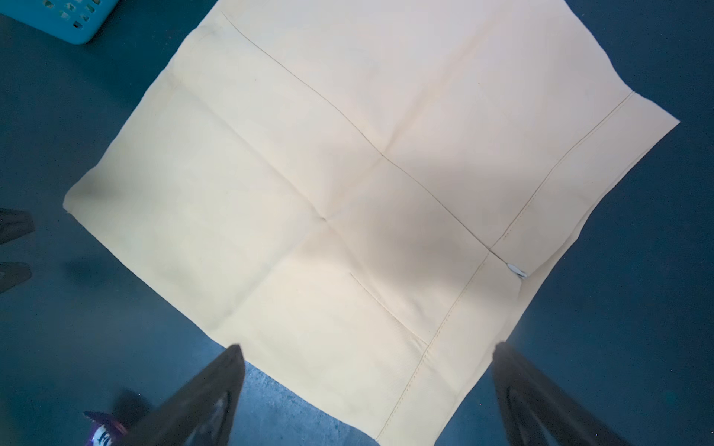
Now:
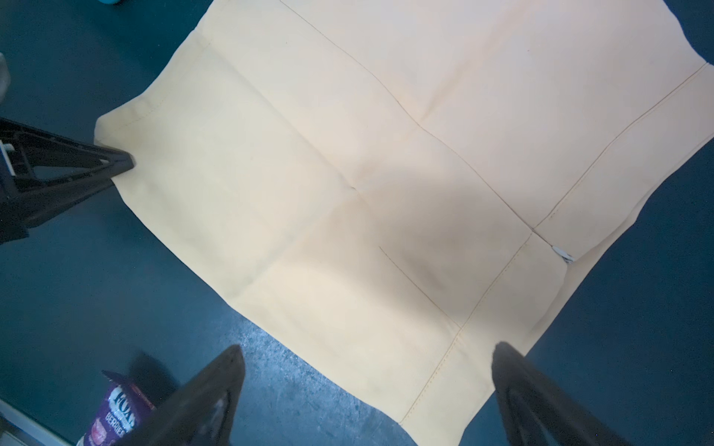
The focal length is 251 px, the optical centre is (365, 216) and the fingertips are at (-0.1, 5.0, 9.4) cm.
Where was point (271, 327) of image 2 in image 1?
[252, 356]
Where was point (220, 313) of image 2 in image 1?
[201, 346]
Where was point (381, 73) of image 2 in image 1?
[346, 107]
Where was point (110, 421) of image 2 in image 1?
out of view
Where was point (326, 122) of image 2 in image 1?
[296, 155]
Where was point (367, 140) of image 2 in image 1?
[334, 171]
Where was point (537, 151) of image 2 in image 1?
[490, 176]
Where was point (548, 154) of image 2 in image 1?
[499, 179]
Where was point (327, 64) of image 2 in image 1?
[295, 100]
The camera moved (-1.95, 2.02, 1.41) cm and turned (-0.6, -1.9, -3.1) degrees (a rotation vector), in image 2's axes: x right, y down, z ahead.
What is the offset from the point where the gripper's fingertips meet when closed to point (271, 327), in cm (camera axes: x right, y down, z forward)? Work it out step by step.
In image 1: (252, 356)
Lens distortion: small, but non-square pixels can throw off triangulation
Estimated depth ≈ 21.0 cm
Right of the camera ≈ -7.9 cm
Down from the camera ≈ 8.8 cm
Offset = (right, down, depth) - fingertips = (-7.9, 8.8, 21.0) - (-0.1, 5.0, 9.4) = (-7.8, 3.8, 11.6) cm
Would the fingertips close on that exact spot? no
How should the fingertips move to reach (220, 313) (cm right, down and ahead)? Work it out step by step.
In image 1: (201, 346)
Lens distortion: small, but non-square pixels can throw off triangulation
Estimated depth ≈ 21.8 cm
Right of the camera ≈ -12.7 cm
Down from the camera ≈ 8.0 cm
Offset = (right, down, depth) - fingertips = (-12.7, 8.0, 21.8) - (-0.1, 5.0, 9.4) = (-12.6, 3.0, 12.4) cm
Would the fingertips close on that exact spot? no
